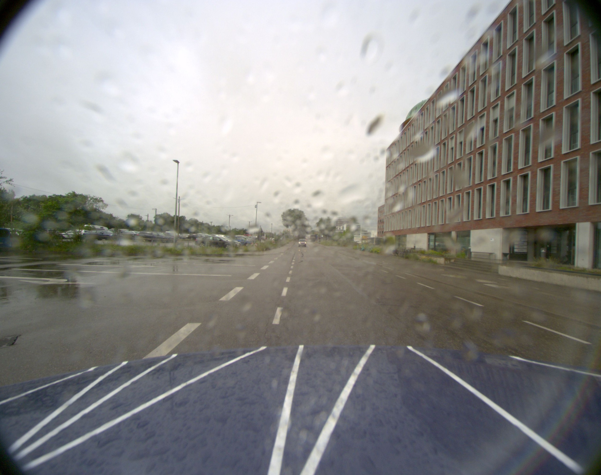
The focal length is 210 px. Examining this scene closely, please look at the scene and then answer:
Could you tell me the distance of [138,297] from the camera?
599cm

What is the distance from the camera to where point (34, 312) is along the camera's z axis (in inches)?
184

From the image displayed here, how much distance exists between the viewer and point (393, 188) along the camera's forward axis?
40.4m

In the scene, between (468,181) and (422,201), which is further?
(422,201)

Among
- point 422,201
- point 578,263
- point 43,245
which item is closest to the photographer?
point 578,263

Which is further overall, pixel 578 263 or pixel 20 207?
pixel 20 207

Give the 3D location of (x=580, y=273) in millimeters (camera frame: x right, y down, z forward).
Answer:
(12866, 1524, 9722)

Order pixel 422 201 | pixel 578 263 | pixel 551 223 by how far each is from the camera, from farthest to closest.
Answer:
pixel 422 201, pixel 551 223, pixel 578 263

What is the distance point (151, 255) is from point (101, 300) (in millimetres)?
13916

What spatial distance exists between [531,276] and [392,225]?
3056 cm

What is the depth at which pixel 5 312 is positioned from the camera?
461 cm

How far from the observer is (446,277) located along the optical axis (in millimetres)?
11095

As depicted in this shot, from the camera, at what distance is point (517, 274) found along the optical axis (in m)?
11.1

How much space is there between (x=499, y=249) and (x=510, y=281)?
9.46 m

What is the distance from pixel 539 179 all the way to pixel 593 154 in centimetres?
271

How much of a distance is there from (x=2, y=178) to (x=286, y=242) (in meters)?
101

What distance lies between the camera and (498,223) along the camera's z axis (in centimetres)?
1735

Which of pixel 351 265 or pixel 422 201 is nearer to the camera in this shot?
pixel 351 265

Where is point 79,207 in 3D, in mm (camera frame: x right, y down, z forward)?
(-18703, -2746, 17791)

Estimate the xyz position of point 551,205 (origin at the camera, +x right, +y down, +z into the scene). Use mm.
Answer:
(15984, -2179, 13500)

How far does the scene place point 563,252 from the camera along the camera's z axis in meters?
16.8

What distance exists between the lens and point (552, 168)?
1350cm

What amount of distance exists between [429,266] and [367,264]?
15.0 ft
